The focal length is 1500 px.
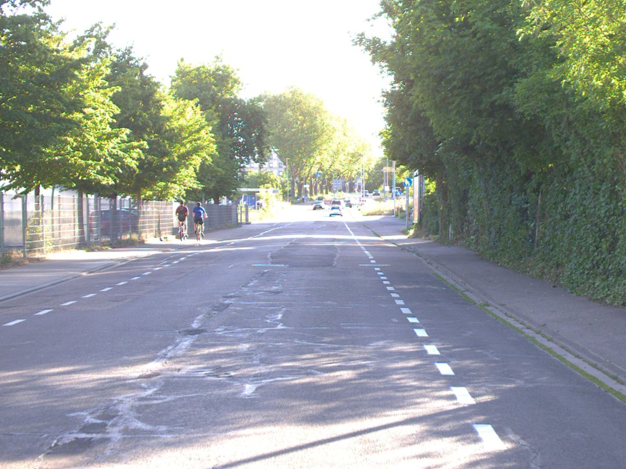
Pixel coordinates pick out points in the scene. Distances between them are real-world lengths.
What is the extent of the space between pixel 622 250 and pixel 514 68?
210 inches

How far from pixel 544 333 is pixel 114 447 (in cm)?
970

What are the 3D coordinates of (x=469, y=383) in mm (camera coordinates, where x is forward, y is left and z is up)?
(12599, -1317, -1249)

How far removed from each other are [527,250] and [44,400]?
81.6ft

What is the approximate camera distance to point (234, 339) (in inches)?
644

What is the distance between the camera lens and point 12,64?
1432 inches

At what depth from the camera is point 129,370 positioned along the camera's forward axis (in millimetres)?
13546

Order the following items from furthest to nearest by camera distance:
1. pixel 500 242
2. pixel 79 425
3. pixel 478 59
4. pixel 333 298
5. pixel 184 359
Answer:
1. pixel 500 242
2. pixel 478 59
3. pixel 333 298
4. pixel 184 359
5. pixel 79 425

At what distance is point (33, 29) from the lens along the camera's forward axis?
3414 centimetres

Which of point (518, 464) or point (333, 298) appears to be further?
point (333, 298)

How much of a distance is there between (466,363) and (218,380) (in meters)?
2.69

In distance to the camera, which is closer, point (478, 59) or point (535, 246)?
point (478, 59)

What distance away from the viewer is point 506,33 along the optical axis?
28.4 m

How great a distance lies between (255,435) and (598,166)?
17.2 metres

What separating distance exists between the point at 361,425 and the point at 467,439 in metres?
0.95

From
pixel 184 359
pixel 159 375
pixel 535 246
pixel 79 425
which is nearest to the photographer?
pixel 79 425

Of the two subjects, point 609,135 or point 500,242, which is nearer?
point 609,135

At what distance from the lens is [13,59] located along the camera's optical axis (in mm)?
35321

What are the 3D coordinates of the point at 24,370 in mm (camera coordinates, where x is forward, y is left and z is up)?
(13716, 2627, -1233)

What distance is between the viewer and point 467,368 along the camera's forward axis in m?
13.8

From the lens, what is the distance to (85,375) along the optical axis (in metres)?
13.1

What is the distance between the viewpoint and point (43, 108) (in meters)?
36.2

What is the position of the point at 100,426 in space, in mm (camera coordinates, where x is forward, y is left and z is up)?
(10182, 1439, -1293)
